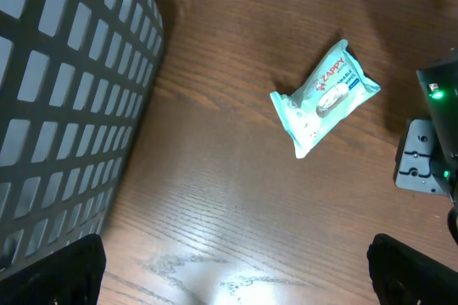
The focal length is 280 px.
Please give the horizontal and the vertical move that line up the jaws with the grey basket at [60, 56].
3.9 in left and 2.1 in up

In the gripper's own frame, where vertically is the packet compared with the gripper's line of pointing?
0.2 in up

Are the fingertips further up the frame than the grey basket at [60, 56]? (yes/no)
no

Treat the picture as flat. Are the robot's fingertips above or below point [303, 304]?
above

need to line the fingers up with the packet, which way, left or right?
right

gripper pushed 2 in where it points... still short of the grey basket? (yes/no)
yes

